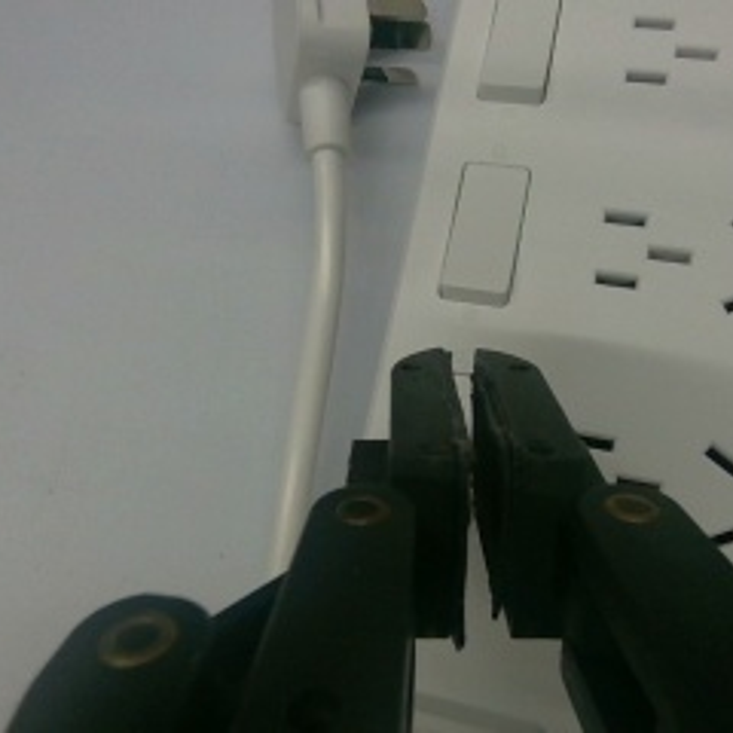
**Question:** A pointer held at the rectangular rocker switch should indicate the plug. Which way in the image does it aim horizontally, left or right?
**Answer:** left

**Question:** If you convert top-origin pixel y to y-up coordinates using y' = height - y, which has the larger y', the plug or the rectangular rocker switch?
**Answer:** the plug

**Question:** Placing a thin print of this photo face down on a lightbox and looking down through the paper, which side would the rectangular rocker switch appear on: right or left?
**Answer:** left

